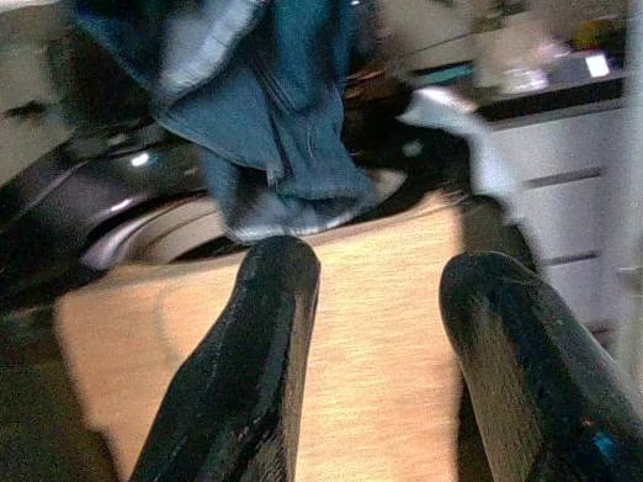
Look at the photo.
Assess if point (176, 388) is at a larger distance from the camera than point (339, 456). -> No
Point (482, 83) is how far from the camera in cm? -> 107.3
Let me check the distance from point (339, 456) to point (84, 243). Report lengths in cm. -> 45.2
Determine the additional camera distance of point (84, 243) over point (356, 466). Report lengths in cm. -> 23.4
